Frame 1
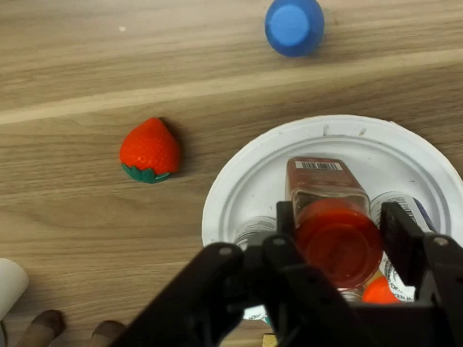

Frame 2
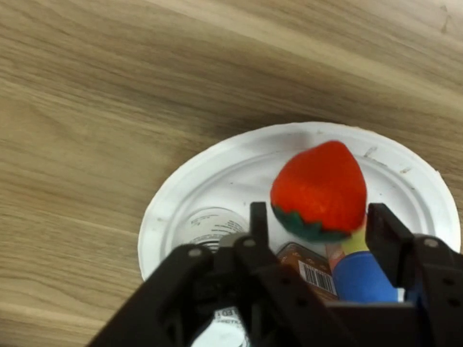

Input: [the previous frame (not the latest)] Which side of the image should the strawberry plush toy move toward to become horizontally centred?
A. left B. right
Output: B. right
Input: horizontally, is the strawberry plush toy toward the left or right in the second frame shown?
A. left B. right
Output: B. right
